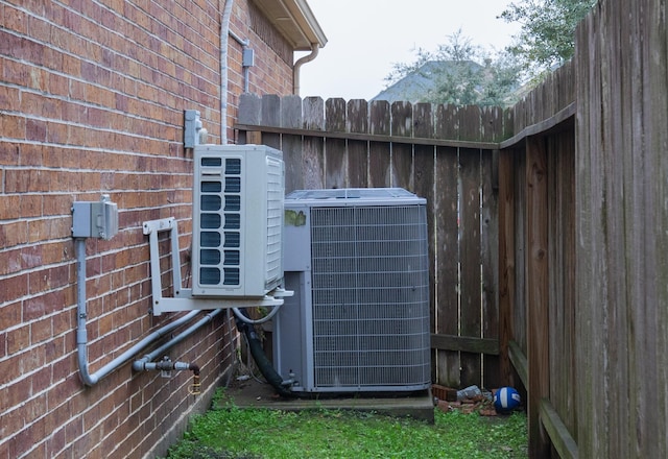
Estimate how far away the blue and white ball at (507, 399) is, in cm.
629.7
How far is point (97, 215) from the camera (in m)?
3.598
